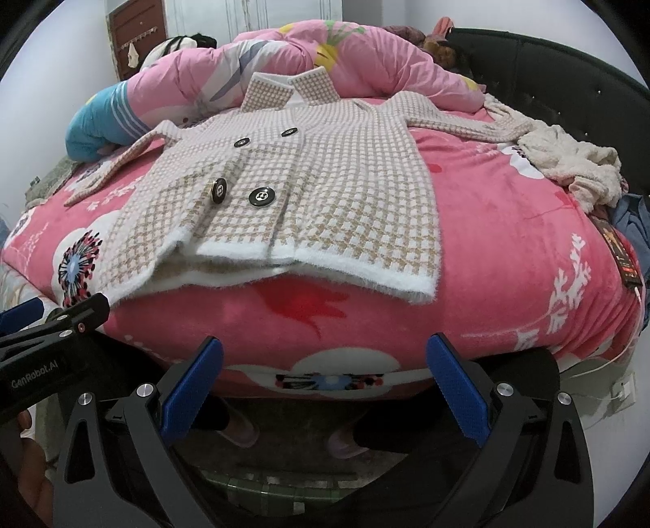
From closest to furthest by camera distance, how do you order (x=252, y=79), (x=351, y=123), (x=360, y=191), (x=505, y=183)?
(x=360, y=191) < (x=505, y=183) < (x=351, y=123) < (x=252, y=79)

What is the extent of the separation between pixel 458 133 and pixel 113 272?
61.5 centimetres

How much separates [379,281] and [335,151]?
21.8cm

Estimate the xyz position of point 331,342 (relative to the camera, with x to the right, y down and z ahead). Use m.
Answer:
(0.008, 0.065, 0.217)

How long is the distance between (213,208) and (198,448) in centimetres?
65.4

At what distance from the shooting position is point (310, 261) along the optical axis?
0.197 metres

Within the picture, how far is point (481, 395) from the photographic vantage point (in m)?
0.063

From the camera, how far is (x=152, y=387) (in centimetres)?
6.3

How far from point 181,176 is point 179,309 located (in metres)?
0.178

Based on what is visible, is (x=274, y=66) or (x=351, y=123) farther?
(x=274, y=66)

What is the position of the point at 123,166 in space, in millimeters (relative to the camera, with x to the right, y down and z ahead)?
(-487, -251, 428)

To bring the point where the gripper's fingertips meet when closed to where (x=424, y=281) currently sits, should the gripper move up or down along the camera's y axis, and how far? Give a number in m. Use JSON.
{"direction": "up", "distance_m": 0.027}

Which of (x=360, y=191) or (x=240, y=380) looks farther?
(x=240, y=380)

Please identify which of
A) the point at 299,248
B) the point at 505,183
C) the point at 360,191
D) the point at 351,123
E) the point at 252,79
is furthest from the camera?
the point at 252,79

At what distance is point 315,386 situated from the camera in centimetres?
30.0

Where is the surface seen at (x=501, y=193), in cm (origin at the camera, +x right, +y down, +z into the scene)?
(24.9, -10.6, 27.4)

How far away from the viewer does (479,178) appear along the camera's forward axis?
11.80 inches

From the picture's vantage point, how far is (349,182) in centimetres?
25.7

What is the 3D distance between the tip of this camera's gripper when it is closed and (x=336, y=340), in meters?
0.091

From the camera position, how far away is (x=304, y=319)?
21.5 cm

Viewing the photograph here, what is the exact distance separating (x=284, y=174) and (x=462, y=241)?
20.4 cm

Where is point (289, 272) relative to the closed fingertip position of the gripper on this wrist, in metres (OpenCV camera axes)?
(-0.028, -0.034, 0.074)

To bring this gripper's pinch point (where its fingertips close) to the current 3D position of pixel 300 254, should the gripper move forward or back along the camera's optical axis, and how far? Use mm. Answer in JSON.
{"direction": "forward", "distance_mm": 71}

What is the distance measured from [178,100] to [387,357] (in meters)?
0.843

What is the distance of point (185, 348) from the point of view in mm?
236

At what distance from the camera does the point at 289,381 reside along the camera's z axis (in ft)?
0.958

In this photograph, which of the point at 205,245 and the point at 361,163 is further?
the point at 361,163
